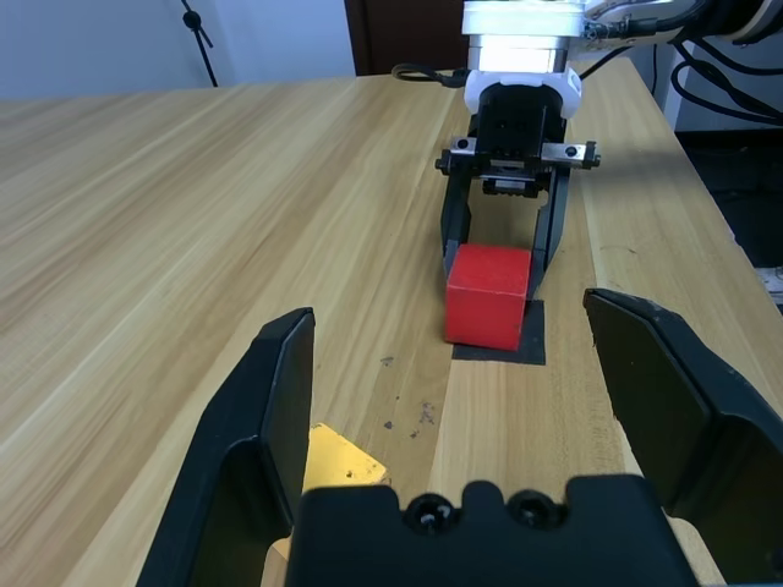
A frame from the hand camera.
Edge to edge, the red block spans 3.9 centimetres.
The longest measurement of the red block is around 5.5 centimetres.
